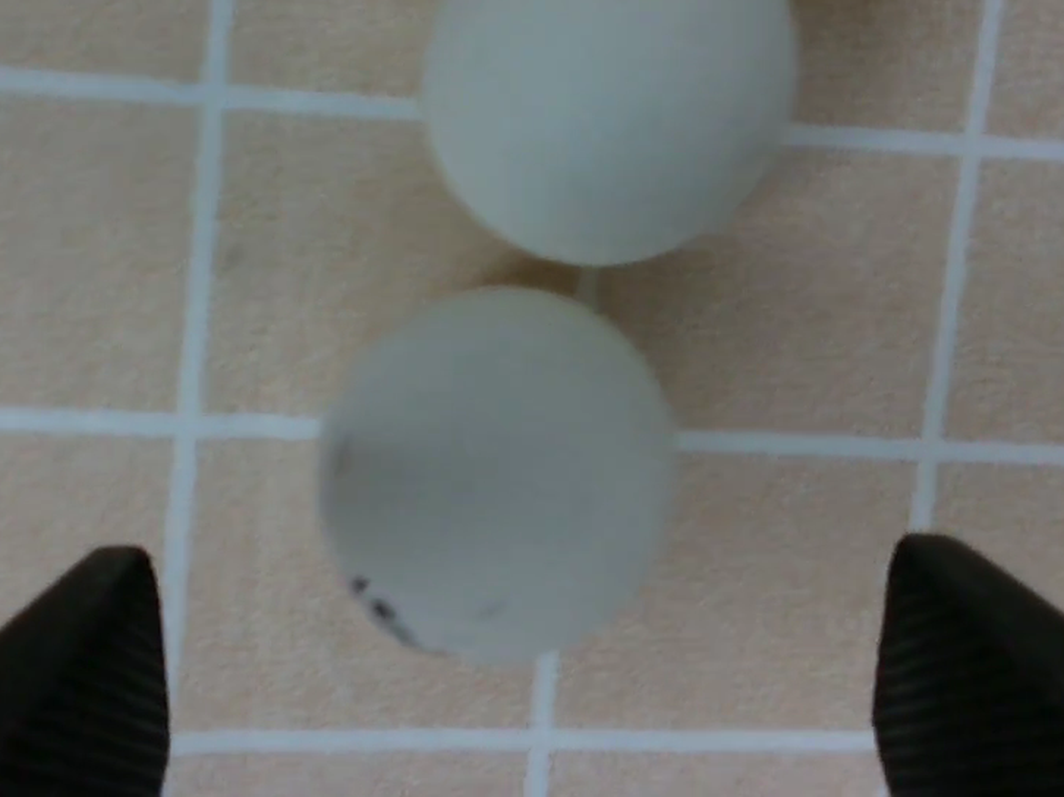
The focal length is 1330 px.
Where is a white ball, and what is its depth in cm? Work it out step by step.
Position in the image: (610, 59)
Edges: (424, 73), (795, 73)
Size in the image = 795 - 424 = 371 px
True size: about 3.8 cm
Depth = focal length * true size / size in the image = 1330 * 3.8 / 371 = 13.6 cm
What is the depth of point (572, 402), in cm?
13.4
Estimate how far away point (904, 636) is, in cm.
11.1
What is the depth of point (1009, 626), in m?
0.096
